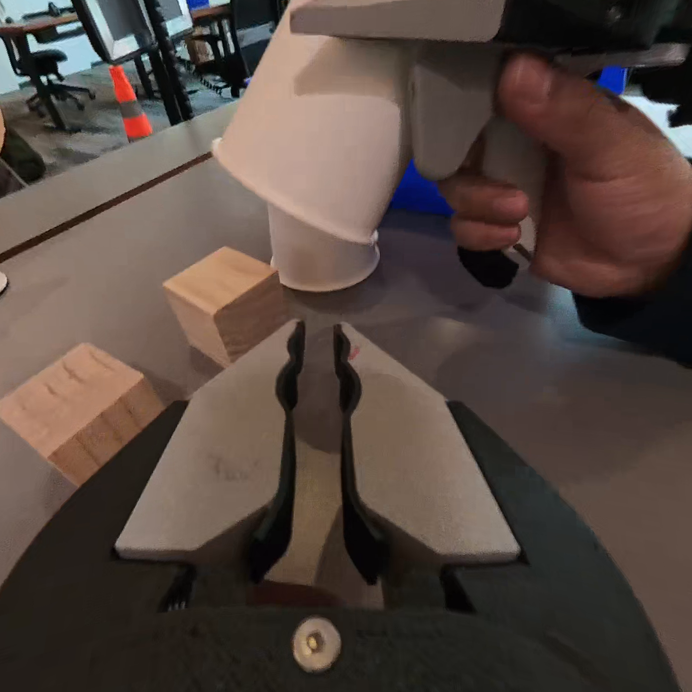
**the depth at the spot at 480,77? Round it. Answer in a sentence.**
Its depth is about 15 cm.

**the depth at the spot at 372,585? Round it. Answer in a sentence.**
Its depth is about 16 cm.

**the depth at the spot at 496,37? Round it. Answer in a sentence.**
Its depth is about 13 cm.

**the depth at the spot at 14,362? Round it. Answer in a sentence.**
Its depth is about 27 cm.

